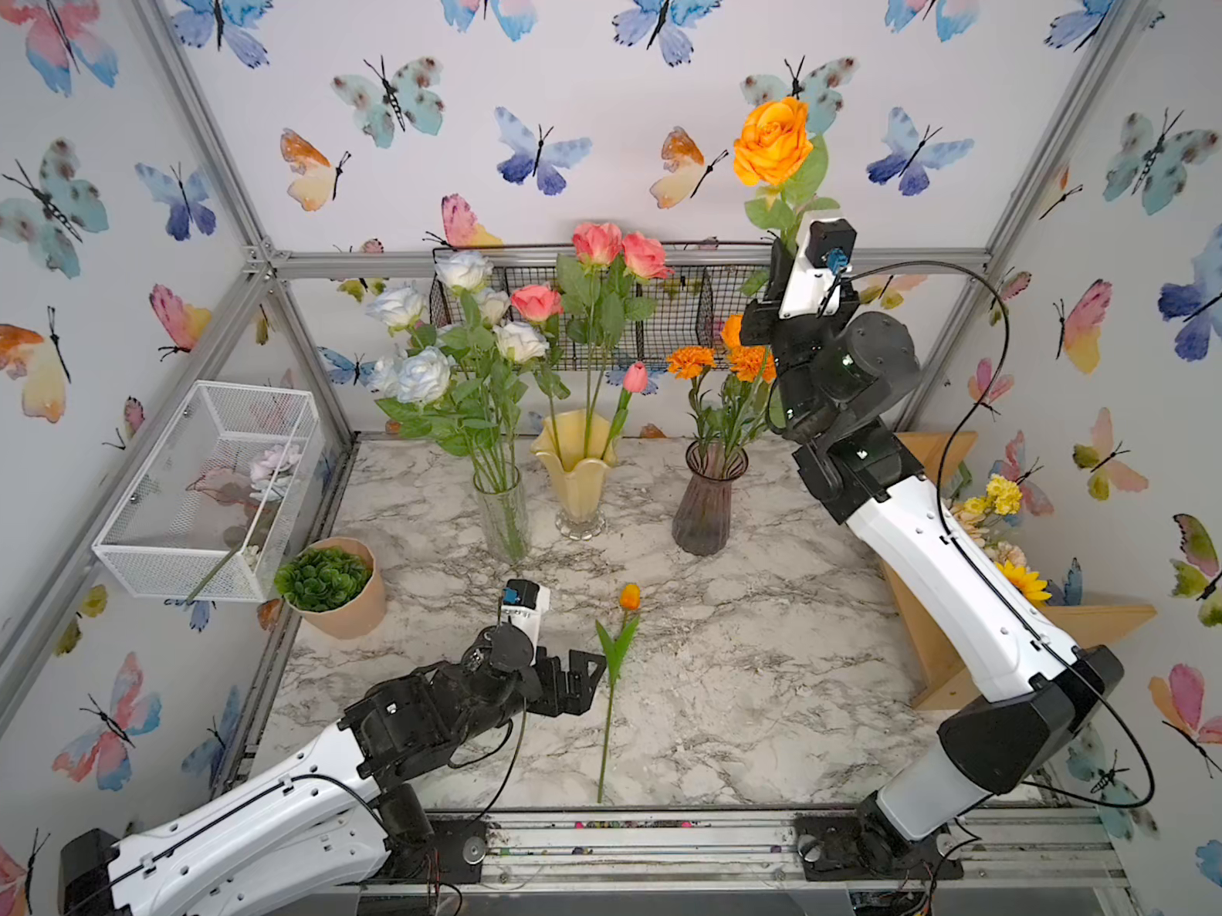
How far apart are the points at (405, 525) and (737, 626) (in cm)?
62.9
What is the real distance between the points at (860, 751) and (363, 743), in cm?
68.7
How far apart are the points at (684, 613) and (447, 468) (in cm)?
55.6
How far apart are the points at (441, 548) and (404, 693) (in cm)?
52.6
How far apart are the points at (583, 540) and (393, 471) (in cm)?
42.6
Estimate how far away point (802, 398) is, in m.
0.526
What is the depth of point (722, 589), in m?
1.007
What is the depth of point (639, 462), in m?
1.200
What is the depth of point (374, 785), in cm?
49.5
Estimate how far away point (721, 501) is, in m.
0.960
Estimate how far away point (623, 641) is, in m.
0.940
